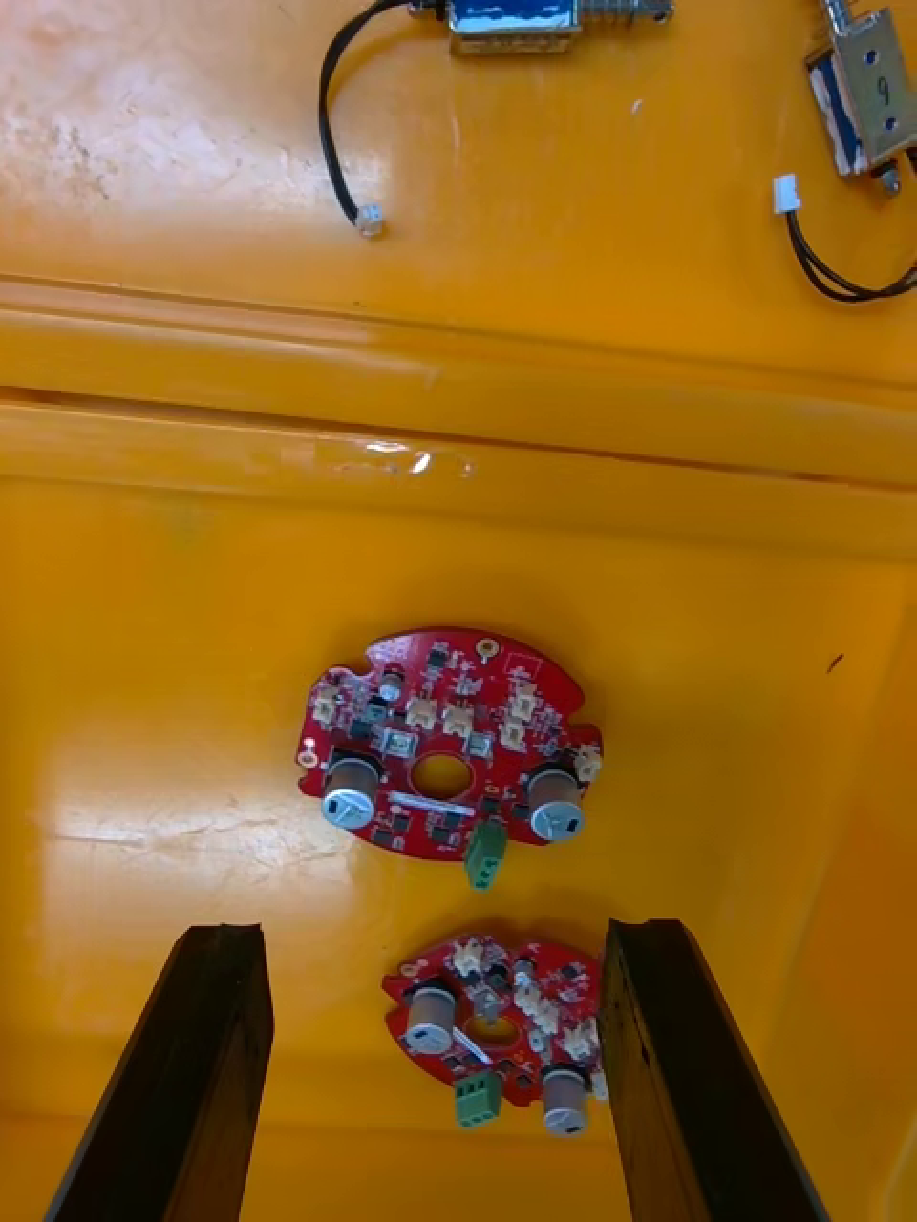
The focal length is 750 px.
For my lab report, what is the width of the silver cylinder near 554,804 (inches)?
0.6 in.
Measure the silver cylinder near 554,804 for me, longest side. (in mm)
21 mm.
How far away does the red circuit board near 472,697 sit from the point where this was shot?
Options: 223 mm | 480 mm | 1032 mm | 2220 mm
223 mm
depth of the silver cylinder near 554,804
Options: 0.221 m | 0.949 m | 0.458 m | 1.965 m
0.221 m
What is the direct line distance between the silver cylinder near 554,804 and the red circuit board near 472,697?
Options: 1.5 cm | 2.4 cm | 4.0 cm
4.0 cm
